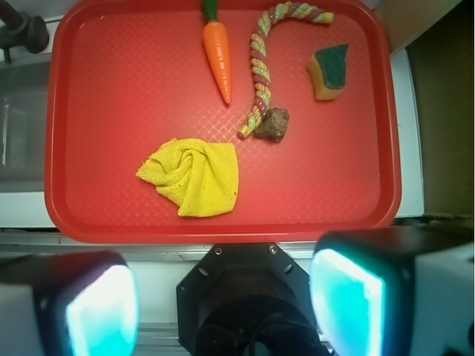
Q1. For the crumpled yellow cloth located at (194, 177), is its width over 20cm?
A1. no

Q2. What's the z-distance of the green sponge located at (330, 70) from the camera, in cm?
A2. 26.3cm

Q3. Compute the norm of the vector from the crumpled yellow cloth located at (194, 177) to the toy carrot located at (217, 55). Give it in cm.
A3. 14.0cm

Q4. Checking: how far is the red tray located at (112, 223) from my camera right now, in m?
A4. 0.278m

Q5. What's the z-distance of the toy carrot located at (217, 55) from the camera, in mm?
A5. 273mm

